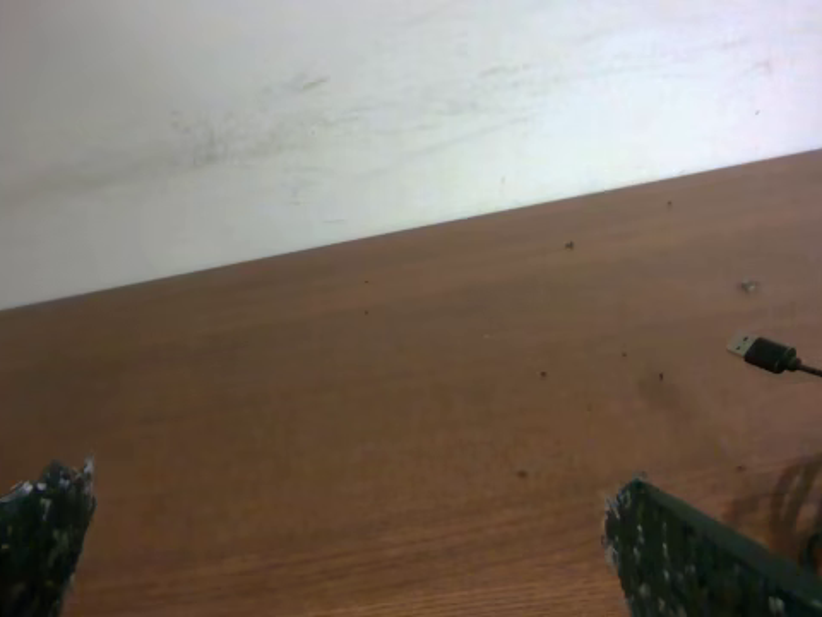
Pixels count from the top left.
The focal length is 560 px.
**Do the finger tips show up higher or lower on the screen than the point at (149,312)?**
The finger tips are lower in the camera image.

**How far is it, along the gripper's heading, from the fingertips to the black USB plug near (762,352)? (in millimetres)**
Roughly 172 millimetres.

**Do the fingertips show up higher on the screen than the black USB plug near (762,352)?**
No.

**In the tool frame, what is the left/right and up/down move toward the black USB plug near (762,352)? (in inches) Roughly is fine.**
Go 8 inches to the right and 3 inches down.

